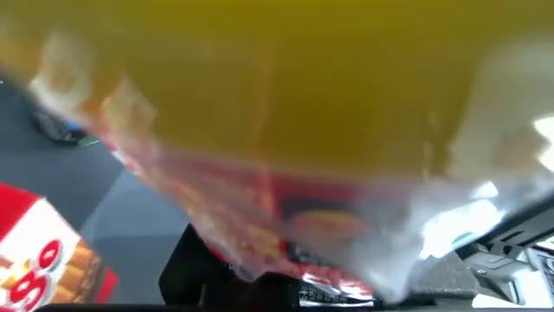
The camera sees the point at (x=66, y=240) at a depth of 16.1 centimeters.
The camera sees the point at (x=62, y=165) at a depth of 27.7 centimeters.
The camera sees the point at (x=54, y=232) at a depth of 15.1 centimeters.
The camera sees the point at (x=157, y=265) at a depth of 24.3 centimeters.
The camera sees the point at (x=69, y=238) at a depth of 16.4 centimeters.
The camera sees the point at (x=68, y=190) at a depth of 26.4 centimeters.
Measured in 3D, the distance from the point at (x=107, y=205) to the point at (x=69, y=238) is 10.6 centimeters.
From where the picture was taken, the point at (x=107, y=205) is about 26.4 centimeters away.
